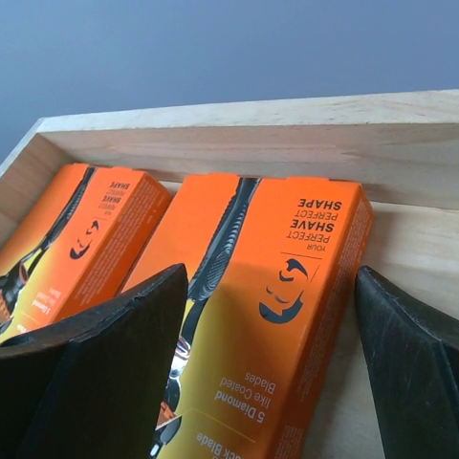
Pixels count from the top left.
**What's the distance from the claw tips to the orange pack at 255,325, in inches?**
0.8

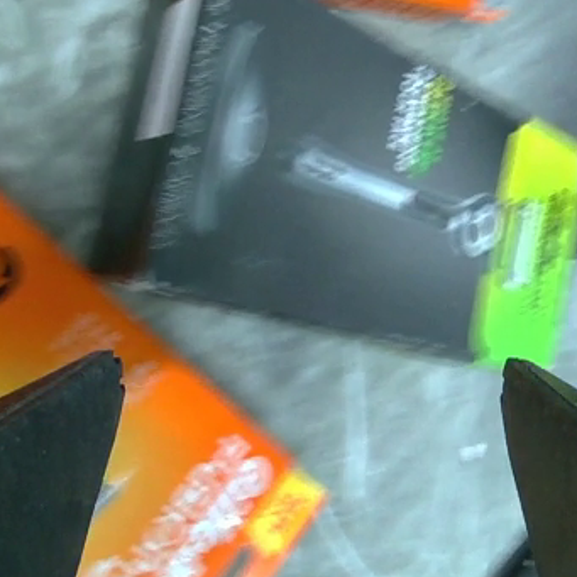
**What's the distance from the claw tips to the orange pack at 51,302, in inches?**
3.3

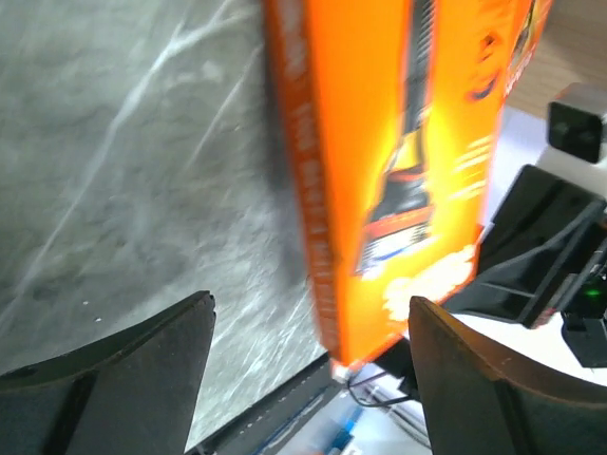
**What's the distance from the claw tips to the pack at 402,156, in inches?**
2.5

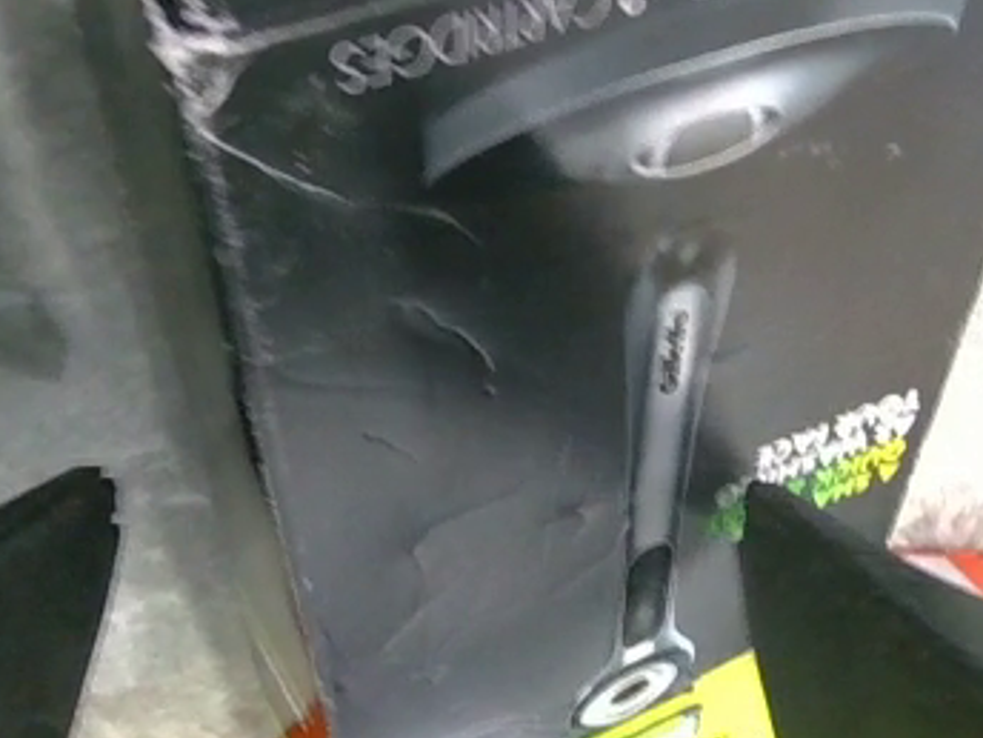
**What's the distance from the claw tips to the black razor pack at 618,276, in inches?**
1.9

